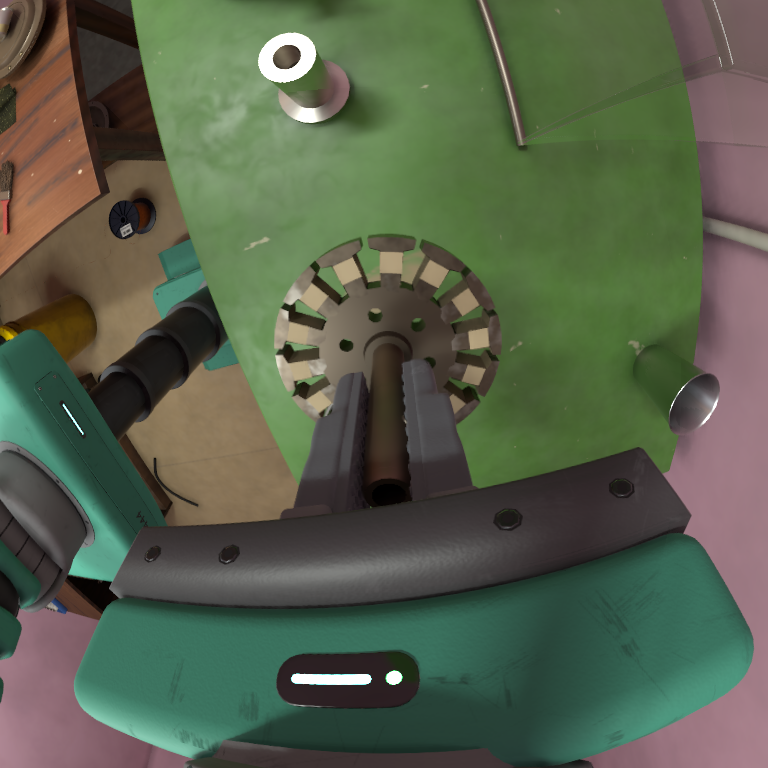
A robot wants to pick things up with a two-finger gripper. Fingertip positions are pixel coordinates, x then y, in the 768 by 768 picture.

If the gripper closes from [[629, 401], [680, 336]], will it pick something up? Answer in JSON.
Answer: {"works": false, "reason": "slips"}

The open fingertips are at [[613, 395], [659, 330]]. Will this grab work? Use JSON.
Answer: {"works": false, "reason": "misses"}

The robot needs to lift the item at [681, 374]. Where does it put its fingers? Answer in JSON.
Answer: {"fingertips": [[644, 412], [691, 348]]}

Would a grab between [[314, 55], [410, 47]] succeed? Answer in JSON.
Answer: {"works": false, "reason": "finger_hits_object"}

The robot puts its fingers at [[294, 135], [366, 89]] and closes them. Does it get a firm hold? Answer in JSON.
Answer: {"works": false, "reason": "misses"}

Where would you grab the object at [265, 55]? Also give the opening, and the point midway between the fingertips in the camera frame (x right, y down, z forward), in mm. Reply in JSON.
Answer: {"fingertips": [[268, 100], [337, 53]], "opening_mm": 58, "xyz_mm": [-55, -207, 192]}

